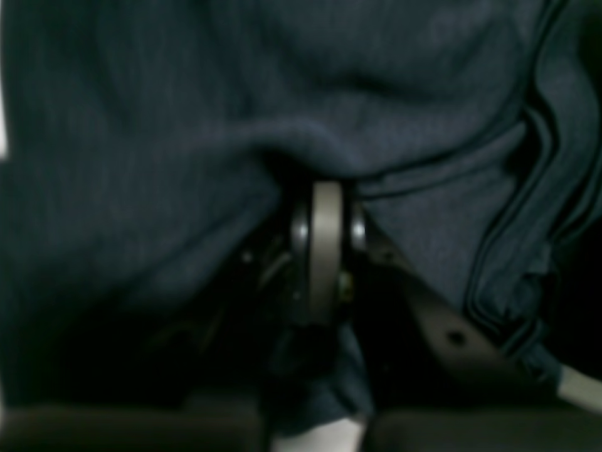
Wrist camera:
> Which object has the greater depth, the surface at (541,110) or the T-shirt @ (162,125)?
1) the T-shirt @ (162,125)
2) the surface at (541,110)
2) the surface at (541,110)
